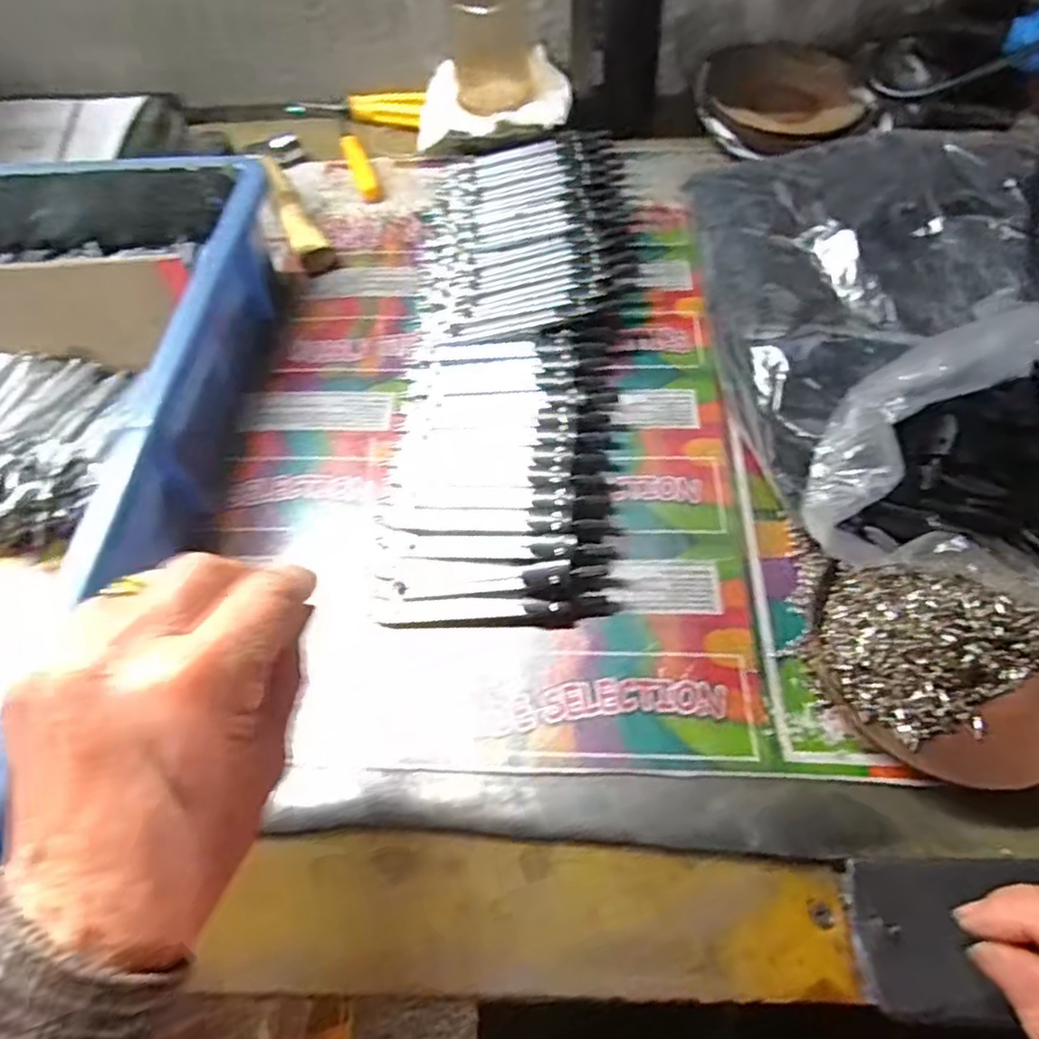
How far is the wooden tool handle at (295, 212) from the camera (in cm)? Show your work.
Endpoints: (262, 157), (335, 269)
Actual size ≈ 9.6 cm
Size in pixels = √((335 − 262)² + (269 − 157)²) = 134 px
Focal length ≈ 690 px
Depth = focal length × actual size / size in pixels = 690 × 9.6 / 134 = 49.4 cm
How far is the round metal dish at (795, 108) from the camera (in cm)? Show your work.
Endpoints: (698, 118), (871, 94)
Actual size ≈ 13.3 cm
Size in pixels = √((871 − 698)² + (118 − 94)²) = 175 px
Depth = focal length × actual size / size in pixels = 690 × 13.3 / 175 = 52.4 cm
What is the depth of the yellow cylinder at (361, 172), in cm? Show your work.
Endpoints: (346, 132), (376, 202)
Actual size ≈ 5.9 cm
Size in pixels = √((376 − 346)² + (202 − 132)²) = 76 px
Depth = focal length × actual size / size in pixels = 690 × 5.9 / 76 = 53.6 cm
